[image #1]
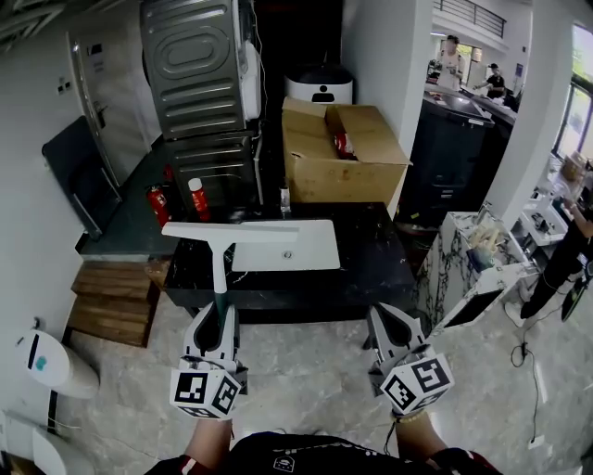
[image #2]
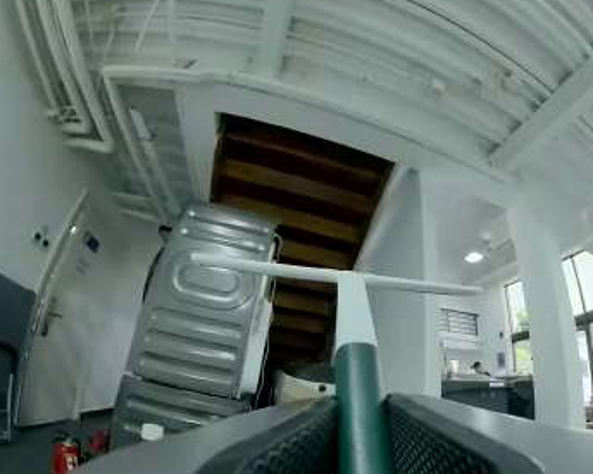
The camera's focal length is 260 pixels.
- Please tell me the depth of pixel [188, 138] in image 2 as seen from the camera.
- 1.81 m
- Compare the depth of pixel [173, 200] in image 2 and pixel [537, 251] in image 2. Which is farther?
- pixel [173, 200] in image 2
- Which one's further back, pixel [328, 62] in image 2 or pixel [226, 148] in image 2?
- pixel [226, 148] in image 2
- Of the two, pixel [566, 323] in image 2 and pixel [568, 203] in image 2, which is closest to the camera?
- pixel [566, 323] in image 2
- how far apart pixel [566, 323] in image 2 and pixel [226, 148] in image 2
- 2.55 m
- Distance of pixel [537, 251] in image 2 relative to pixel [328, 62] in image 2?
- 1.82 m
